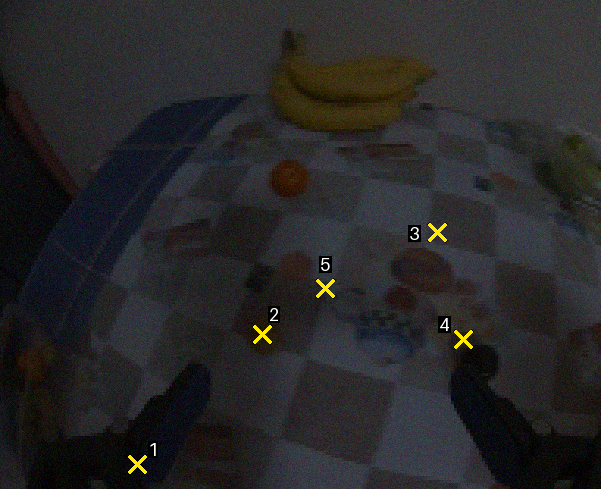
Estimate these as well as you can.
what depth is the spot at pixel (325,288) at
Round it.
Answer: The spot at pixel (325,288) lies at roughly 22 centimetres from the camera.
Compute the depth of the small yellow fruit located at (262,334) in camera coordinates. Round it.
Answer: From the look of it, the small yellow fruit located at (262,334) is 19 centimetres from the camera.
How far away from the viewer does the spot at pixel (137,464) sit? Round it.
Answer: Seen from the camera, the spot at pixel (137,464) lies at a depth of 5 centimetres.
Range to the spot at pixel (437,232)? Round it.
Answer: The spot at pixel (437,232) has a depth from the camera of 23 centimetres.
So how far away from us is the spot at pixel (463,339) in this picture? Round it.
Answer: The camera sees the spot at pixel (463,339) at a depth of 18 centimetres.
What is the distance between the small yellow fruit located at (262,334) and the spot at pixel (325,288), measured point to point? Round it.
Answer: A straight line from the small yellow fruit located at (262,334) to the spot at pixel (325,288) would be 6 centimetres long.
